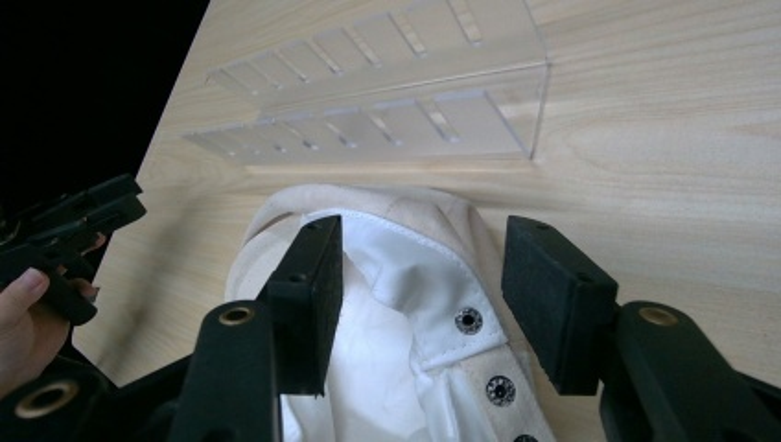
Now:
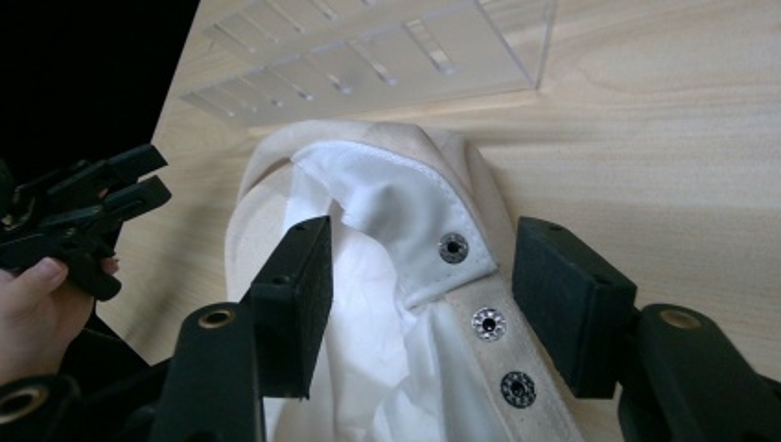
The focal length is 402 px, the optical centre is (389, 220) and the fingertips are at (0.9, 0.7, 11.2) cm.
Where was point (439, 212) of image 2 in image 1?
[457, 289]
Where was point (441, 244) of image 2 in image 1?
[457, 316]
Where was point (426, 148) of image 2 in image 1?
[444, 229]
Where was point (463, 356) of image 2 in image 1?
[478, 420]
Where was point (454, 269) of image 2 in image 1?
[468, 340]
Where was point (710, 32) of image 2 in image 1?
[680, 126]
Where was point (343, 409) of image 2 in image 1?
out of view
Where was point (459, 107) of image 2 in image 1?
[459, 168]
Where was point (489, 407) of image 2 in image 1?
out of view
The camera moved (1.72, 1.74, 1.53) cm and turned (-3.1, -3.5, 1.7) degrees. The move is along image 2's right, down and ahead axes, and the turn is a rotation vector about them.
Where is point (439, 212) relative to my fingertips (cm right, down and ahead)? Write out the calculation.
Same point in image 1: (457, 289)
Lens distortion: small
Corrected for the turn = (457, 289) rotated by (3.1, 3.5, -1.7) degrees = (484, 265)
Shift in y = 265 - 212 = 53 px
Pixels from centre = 265 - 220 = 45 px
Depth = (focal length * move down - pixels from centre * move ahead) / shift = (402 * 1.74 - 45 * 1.53) / 53 = (699.48 - 68.85) / 53 = 630.63 / 53 = 11.9 cm
Right of the camera = (x - centre x) * depth / focal length = (439 - 389) * 11.9 / 402 = 1.5 cm
Down from the camera = (y - centre y) * depth / focal length = (212 - 220) * 11.9 / 402 = -0.2 cm
Offset = (right, down, depth) - fingertips = (1.5, -0.2, 11.9) - (0.9, 0.7, 11.2) = (0.6, -0.9, 0.7) cm
Would closing now pinch that exact spot? maybe
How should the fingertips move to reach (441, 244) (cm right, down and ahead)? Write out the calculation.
Same point in image 1: (457, 316)
Lens distortion: small
Corrected for the turn = (457, 316) rotated by (3.1, 3.5, -1.7) degrees = (484, 292)
Shift in y = 292 - 244 = 48 px
Pixels from centre = 292 - 220 = 72 px
Depth = (focal length * move down - pixels from centre * move ahead) / shift = (402 * 1.74 - 72 * 1.53) / 48 = (699.48 - 110.16) / 48 = 589.32 / 48 = 12.3 cm
Right of the camera = (x - centre x) * depth / focal length = (441 - 389) * 12.3 / 402 = 1.6 cm
Down from the camera = (y - centre y) * depth / focal length = (244 - 220) * 12.3 / 402 = 0.7 cm
Offset = (right, down, depth) - fingertips = (1.6, 0.7, 12.3) - (0.9, 0.7, 11.2) = (0.7, 0.0, 1.1) cm
Would closing now pinch that exact spot? maybe
